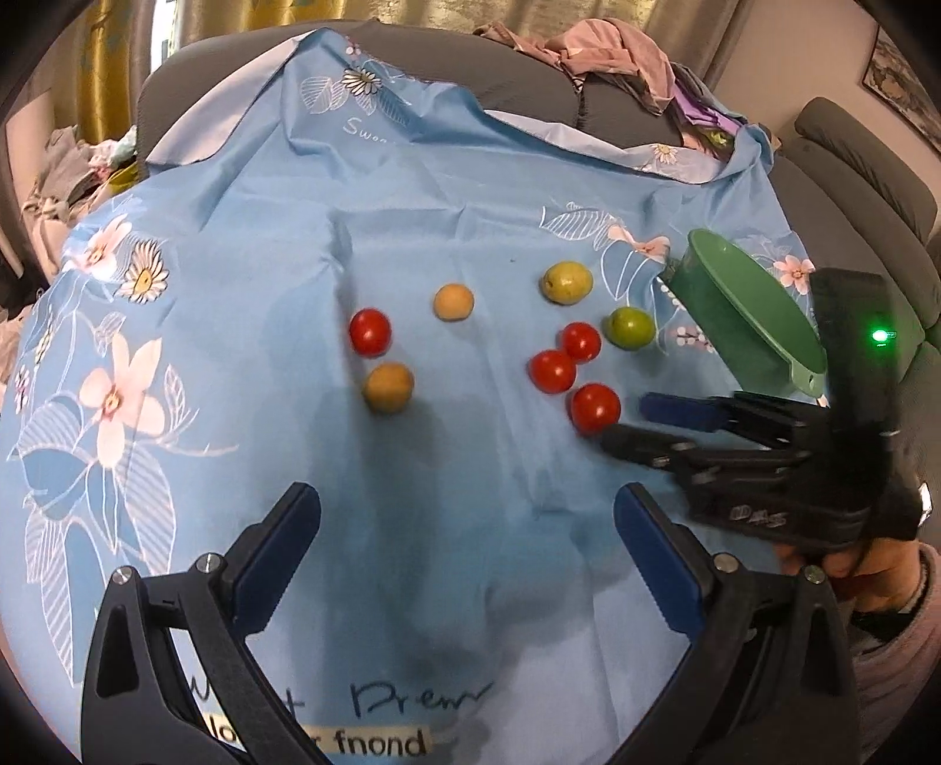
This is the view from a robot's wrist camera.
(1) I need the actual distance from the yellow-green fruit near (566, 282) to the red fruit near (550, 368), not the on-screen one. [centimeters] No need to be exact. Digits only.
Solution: 9
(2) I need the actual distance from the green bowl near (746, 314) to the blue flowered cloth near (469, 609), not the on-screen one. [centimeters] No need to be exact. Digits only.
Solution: 27
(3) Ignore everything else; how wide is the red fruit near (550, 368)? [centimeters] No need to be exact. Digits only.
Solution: 3
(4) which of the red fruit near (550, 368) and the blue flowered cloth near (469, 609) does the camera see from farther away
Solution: red fruit
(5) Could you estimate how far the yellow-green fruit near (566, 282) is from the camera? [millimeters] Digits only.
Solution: 263
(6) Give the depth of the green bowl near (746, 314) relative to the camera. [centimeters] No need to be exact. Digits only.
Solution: 22
